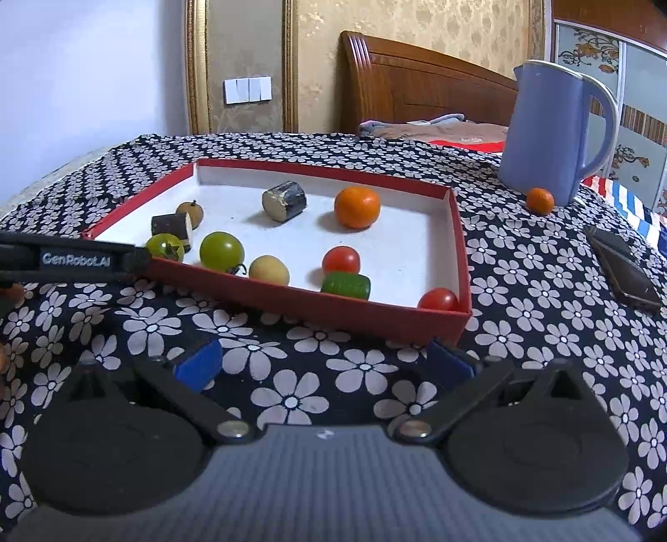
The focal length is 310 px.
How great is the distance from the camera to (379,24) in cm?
111.4

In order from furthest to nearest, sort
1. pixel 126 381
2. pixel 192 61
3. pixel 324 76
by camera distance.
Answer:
1. pixel 324 76
2. pixel 192 61
3. pixel 126 381

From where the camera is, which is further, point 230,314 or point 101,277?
point 230,314

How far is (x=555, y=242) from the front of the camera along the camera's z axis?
0.28m

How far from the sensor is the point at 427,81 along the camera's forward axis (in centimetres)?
130.9

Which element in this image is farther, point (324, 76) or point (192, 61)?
point (324, 76)

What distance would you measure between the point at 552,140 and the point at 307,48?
3.379ft

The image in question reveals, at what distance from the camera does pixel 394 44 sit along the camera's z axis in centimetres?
115.7

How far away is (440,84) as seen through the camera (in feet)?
4.47

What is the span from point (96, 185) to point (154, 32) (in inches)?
29.61

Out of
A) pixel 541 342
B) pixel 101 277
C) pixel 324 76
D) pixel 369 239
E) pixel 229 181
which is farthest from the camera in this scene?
pixel 324 76

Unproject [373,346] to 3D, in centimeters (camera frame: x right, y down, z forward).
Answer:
(3.0, 5.0, 18.4)

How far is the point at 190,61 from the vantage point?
0.79 meters

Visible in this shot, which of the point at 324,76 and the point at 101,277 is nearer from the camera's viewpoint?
the point at 101,277

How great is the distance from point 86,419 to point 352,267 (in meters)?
0.19

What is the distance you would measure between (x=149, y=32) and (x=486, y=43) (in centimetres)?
200.6

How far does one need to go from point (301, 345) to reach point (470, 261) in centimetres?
17.1

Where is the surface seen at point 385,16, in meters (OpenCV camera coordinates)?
(0.290, -1.167, 1.100)

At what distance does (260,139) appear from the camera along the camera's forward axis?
616 millimetres

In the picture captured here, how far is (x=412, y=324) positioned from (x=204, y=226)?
0.22 meters

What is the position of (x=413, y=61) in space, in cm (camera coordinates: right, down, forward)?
(43.3, -98.0, 123.1)

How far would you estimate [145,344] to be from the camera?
157 millimetres

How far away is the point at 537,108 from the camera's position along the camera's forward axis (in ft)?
1.19
